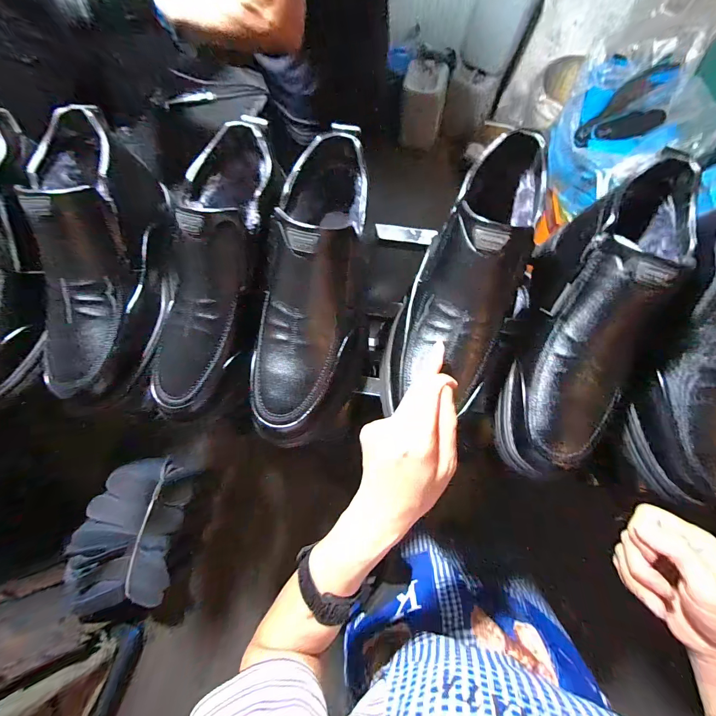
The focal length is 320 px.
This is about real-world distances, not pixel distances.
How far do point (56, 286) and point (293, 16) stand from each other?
1.478 feet

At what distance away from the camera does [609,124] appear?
1.02 m

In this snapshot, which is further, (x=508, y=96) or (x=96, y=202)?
(x=508, y=96)

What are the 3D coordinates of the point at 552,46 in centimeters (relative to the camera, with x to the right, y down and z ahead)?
(84.3, -135.5, 138.0)

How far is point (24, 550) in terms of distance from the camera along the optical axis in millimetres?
864

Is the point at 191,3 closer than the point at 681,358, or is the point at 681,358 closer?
the point at 681,358

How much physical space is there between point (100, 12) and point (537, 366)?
1206mm

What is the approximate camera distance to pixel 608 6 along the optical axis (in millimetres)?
1231

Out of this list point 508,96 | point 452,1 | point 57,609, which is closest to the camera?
point 57,609

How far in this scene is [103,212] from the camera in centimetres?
29.8

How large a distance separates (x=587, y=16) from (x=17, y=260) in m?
2.02

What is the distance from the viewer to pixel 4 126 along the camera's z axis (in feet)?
1.06

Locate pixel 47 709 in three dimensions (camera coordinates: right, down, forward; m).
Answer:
(-0.801, 0.907, 0.818)

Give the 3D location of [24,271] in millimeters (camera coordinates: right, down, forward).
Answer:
(-343, -89, 327)

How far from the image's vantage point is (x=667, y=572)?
25.7 centimetres

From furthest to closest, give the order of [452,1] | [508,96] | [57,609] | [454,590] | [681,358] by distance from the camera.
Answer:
[508,96] > [452,1] > [57,609] > [454,590] > [681,358]

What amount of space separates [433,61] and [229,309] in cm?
179.9

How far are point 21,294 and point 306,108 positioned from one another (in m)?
0.64

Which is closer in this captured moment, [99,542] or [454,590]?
[454,590]

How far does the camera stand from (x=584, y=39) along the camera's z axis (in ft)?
4.36

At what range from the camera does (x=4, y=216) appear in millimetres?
306

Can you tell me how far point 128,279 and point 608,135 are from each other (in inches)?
56.36

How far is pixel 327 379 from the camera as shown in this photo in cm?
30.6
